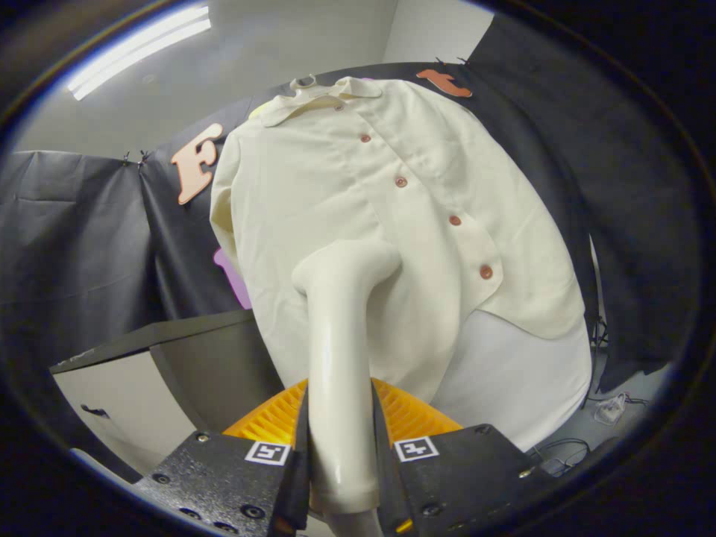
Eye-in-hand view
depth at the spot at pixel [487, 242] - 24.9 cm
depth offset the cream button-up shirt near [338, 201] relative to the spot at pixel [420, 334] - 4.1 cm
